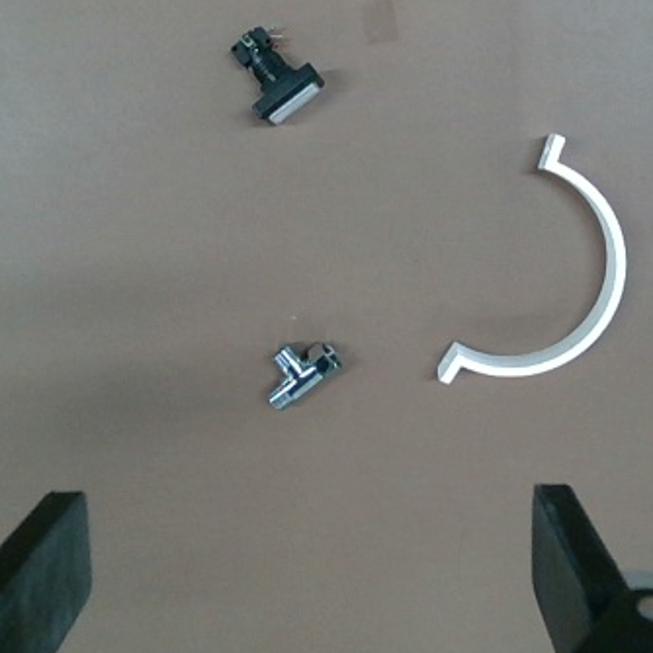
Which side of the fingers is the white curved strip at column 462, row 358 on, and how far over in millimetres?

right 82

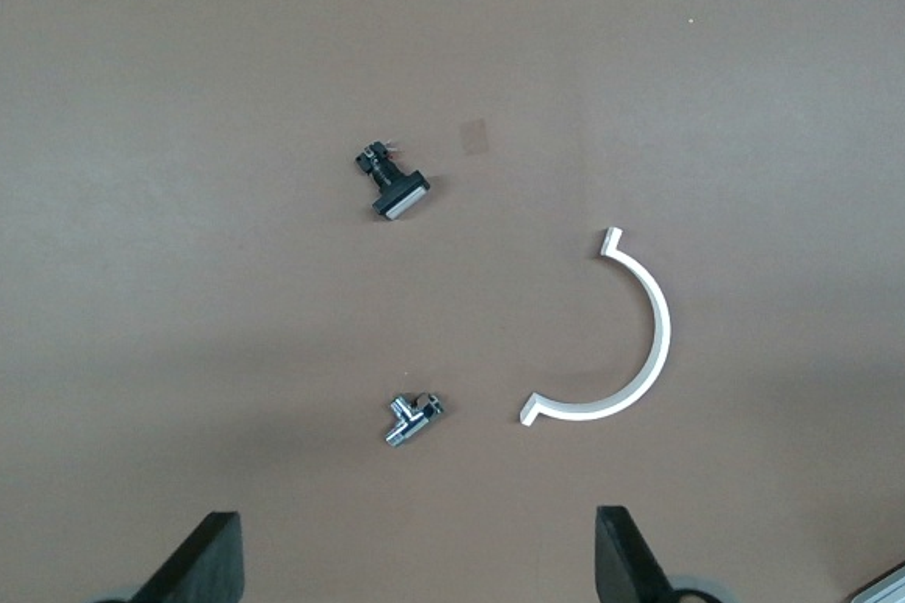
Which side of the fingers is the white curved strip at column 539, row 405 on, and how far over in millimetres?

right 82

